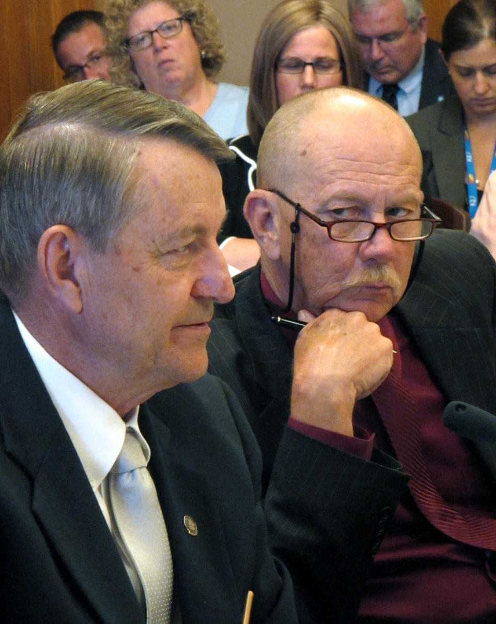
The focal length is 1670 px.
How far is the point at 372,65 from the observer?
24.5ft

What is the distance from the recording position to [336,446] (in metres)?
2.89

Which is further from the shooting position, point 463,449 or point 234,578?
point 463,449

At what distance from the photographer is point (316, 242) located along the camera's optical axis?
3283 mm

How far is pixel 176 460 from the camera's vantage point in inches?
94.4

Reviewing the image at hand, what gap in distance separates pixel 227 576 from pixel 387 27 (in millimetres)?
5254

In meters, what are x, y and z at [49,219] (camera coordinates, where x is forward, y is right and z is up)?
(2.05, -0.24, 0.11)

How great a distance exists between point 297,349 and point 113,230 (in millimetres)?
1179

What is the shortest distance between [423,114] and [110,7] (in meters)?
1.36

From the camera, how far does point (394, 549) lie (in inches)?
126

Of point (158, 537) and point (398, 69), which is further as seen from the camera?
point (398, 69)

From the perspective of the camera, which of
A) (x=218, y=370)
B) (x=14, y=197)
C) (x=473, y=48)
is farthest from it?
(x=473, y=48)

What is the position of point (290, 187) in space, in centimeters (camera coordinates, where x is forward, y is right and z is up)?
(333, 8, 25)

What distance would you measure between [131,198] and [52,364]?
0.23 meters

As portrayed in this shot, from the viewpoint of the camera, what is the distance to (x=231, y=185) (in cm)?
546

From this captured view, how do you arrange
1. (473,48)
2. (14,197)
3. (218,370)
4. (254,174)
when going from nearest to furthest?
(14,197)
(218,370)
(254,174)
(473,48)

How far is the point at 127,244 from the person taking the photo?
2.09 meters

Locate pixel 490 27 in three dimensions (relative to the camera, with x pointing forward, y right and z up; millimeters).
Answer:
(6320, 914, 1075)

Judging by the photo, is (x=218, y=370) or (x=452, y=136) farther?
(x=452, y=136)

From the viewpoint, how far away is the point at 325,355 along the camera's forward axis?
3.13 m

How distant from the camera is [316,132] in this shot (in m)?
3.30

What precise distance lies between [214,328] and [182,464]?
107 centimetres

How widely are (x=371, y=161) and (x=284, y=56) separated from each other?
2.34 m
